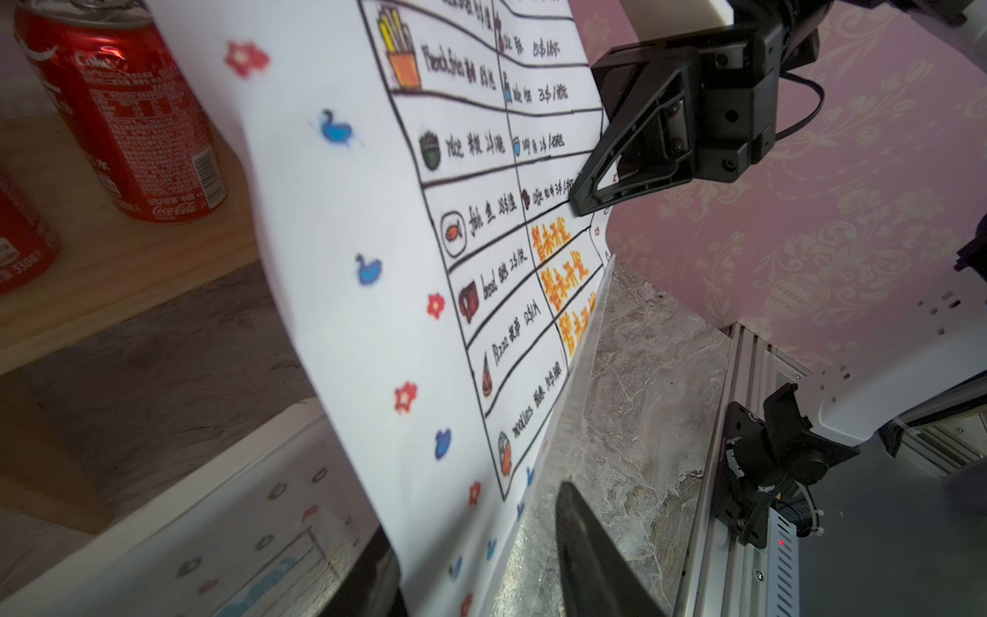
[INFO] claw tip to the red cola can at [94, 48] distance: 0.259 m
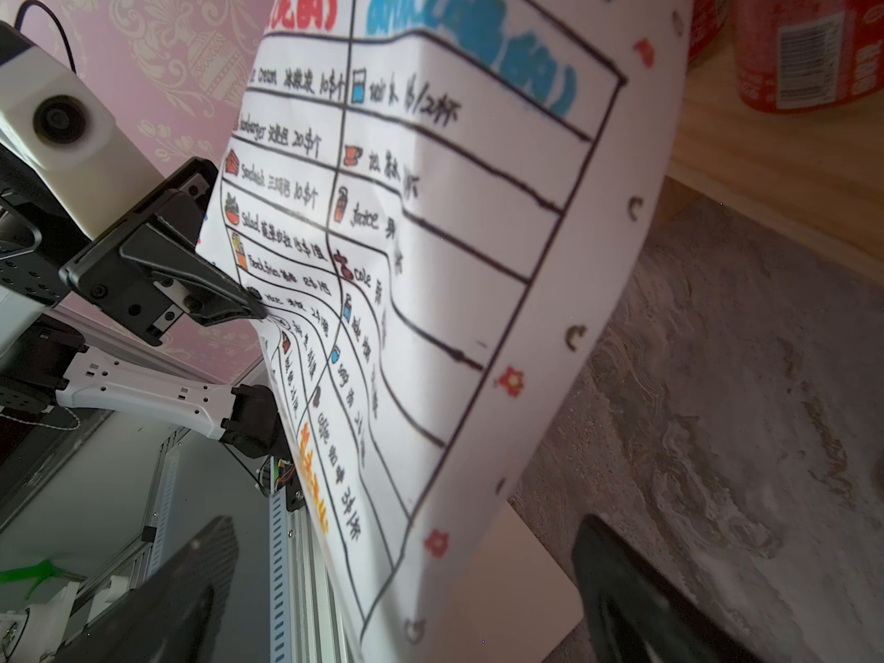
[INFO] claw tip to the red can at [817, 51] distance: 0.234 m
